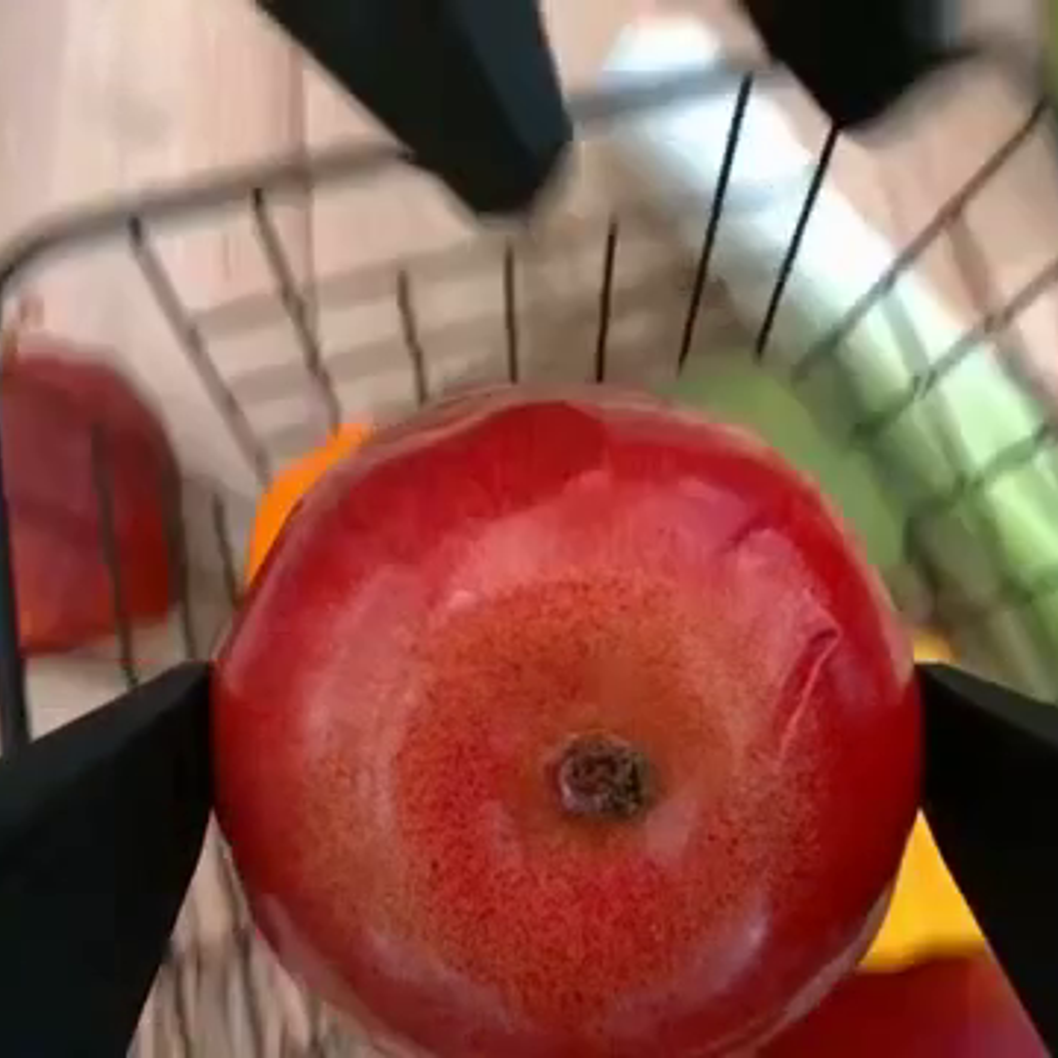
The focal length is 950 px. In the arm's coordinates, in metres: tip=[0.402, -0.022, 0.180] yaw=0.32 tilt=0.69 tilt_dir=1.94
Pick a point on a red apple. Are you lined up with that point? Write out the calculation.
Red apple: pixel (565, 747)
Spot straight below the gripper: (575, 696)
Offset right in the image: about -0.003 m
Offset up in the image: about -0.009 m
Image right, in the arm's axes = (cos(yaw), sin(yaw)) = (cos(0.32), sin(0.32)) = (0.949, 0.315)
Image up, in the arm's axes = (-sin(yaw), cos(yaw)) = (-0.315, 0.949)
Move = offset right * image right + offset up * image up = -0.003 * (0.949, 0.315) + (-0.009) * (-0.315, 0.949) = (0.000, -0.009) m
Goal = tip + move = (0.402, -0.022) + (0.000, -0.009) = (0.402, -0.031) m
Distance to move = sqrt(0.000^2 + (-0.009)^2) = 0.009 m
Lined up (within 0.02 m)? 0.009 < 0.02, so yes
